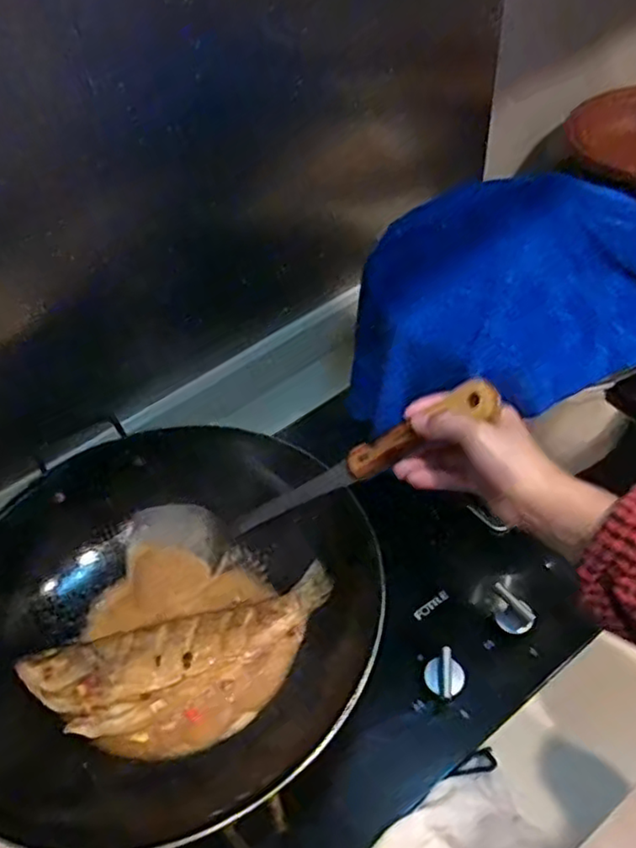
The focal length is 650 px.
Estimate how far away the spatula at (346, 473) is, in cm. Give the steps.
Opposite edges: (128, 551), (502, 403)
True size ≈ 33.6 cm
Size in the image = sqrt((502 - 128)^2 + (551 - 403)^2) = 402 px
Distance = focal length * true size / size in the image = 650 * 33.6 / 402 = 54.3 cm
